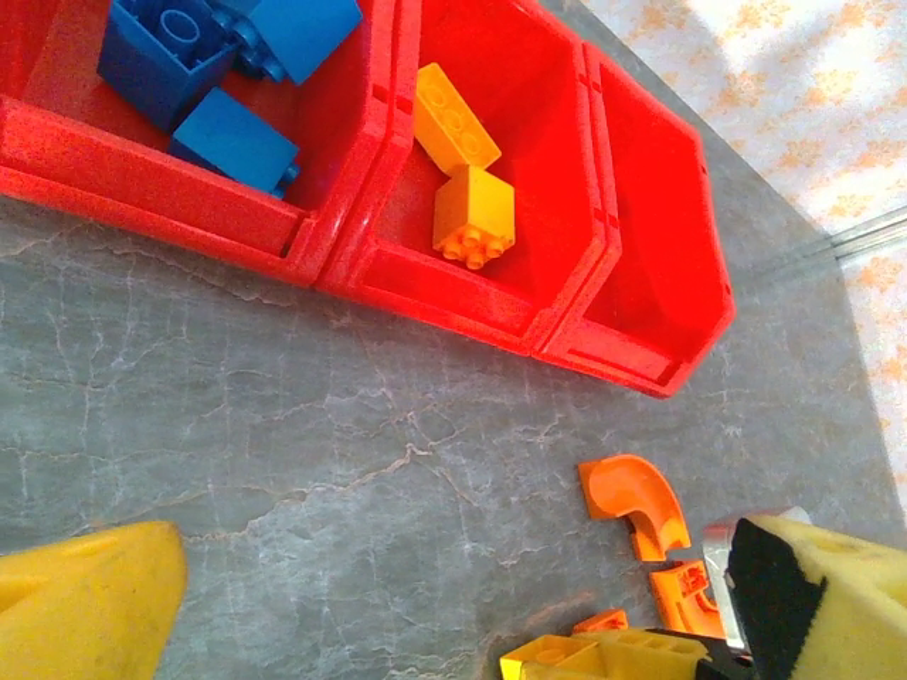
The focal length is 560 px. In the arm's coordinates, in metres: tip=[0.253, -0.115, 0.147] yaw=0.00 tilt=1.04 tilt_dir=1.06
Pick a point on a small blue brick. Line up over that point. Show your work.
Small blue brick: at (221, 138)
Spot straight below the gripper: (205, 562)
Offset right in the picture ≈ -0.028 m, after correcting for the viewing angle (in raw pixels, the point is right of the landing spot)
Offset up in the picture ≈ 0.147 m
Picture right, in the arm's axes = (cos(yaw), sin(yaw)) = (cos(0.00), sin(0.00)) = (1.000, 0.000)
Picture up, in the arm's axes = (-sin(yaw), cos(yaw)) = (0.000, 1.000)
Move = offset right · picture right + offset up · picture up = -0.028 · (1.000, 0.000) + 0.147 · (0.000, 1.000) = (-0.028, 0.147) m
Target = tip + move = (0.253, -0.115) + (-0.028, 0.147) = (0.225, 0.032) m
Length of the move = √((-0.028)² + 0.147²) = 0.150 m
Lined up already (within 0.02 m)? 0.150 ≥ 0.02, so no
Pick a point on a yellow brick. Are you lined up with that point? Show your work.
Yellow brick: at (451, 133)
Spot straight below the gripper: (205, 562)
Offset right in the picture ≈ 0.089 m
Offset up in the picture ≈ 0.221 m
Picture right, in the arm's axes = (cos(yaw), sin(yaw)) = (cos(0.00), sin(0.00)) = (1.000, 0.000)
Picture up, in the arm's axes = (-sin(yaw), cos(yaw)) = (0.000, 1.000)
Move = offset right · picture right + offset up · picture up = 0.089 · (1.000, 0.000) + 0.221 · (0.000, 1.000) = (0.089, 0.221) m
Target = tip + move = (0.253, -0.115) + (0.089, 0.221) = (0.342, 0.106) m
Length of the move = √(0.089² + 0.221²) = 0.238 m
Lined up (within 0.02 m)? 0.238 ≥ 0.02, so no
